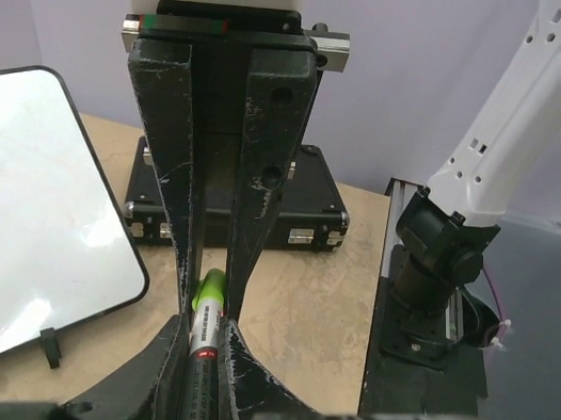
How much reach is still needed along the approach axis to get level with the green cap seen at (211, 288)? 3.5cm
